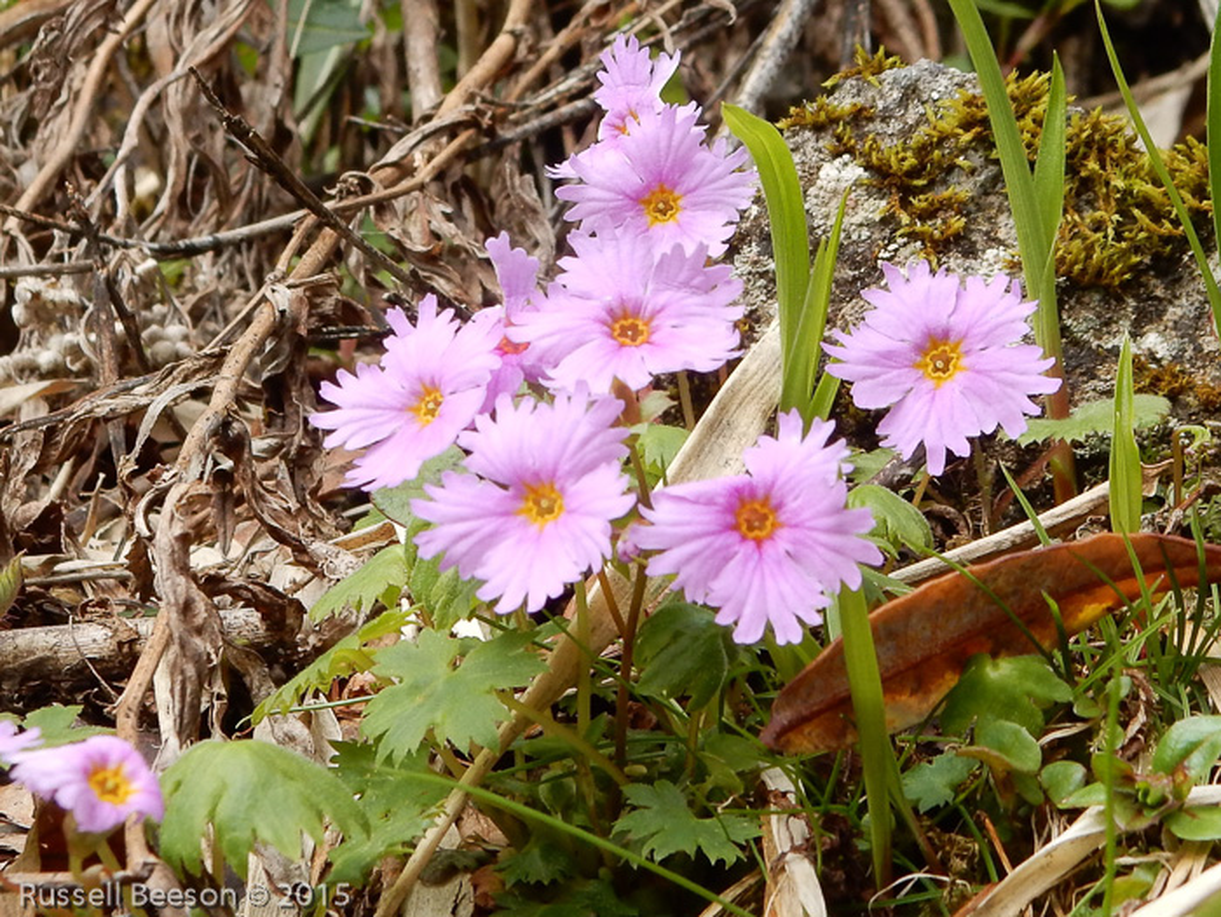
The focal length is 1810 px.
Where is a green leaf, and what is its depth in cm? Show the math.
Location: (248, 802)
Edge pixels: (166, 808), (351, 795)
Apparent size = sqrt((351 - 166)**2 + (808 - 795)**2) = 185 px
True size ~ 1.9 cm
Distance from the camera = focal length * true size / apparent size = 1810 * 1.9 / 185 = 18.6 cm
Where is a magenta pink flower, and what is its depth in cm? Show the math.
Location: (942, 361)
Edge pixels: (825, 346), (1059, 380)
Apparent size = sqrt((1059 - 825)**2 + (380 - 346)**2) = 236 px
True size ~ 2.6 cm
Distance from the camera = focal length * true size / apparent size = 1810 * 2.6 / 236 = 19.9 cm
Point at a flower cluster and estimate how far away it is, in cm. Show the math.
Location: (592, 356)
Edge pixels: (602, 58), (738, 638)
Apparent size = sqrt((738 - 602)**2 + (638 - 58)**2) = 596 px
True size ~ 6.3 cm
Distance from the camera = focal length * true size / apparent size = 1810 * 6.3 / 596 = 19.1 cm
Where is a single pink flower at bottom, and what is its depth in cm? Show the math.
Location: (763, 536)
Edge pixels: (649, 574), (866, 509)
Apparent size = sqrt((866 - 649)**2 + (574 - 509)**2) = 227 px
True size ~ 2.3 cm
Distance from the camera = focal length * true size / apparent size = 1810 * 2.3 / 227 = 18.3 cm
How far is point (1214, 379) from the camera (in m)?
0.282
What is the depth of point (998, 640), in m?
0.222
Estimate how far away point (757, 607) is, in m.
0.182
